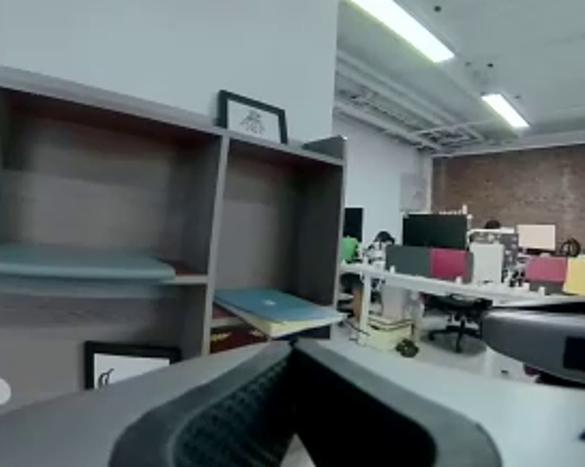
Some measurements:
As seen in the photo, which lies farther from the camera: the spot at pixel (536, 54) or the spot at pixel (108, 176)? The spot at pixel (536, 54) is more distant.
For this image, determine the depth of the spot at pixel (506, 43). 2.28 meters or so.
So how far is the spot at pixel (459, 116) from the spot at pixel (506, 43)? Roughly 1.84 meters in a straight line.
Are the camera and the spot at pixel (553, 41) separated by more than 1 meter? Yes.
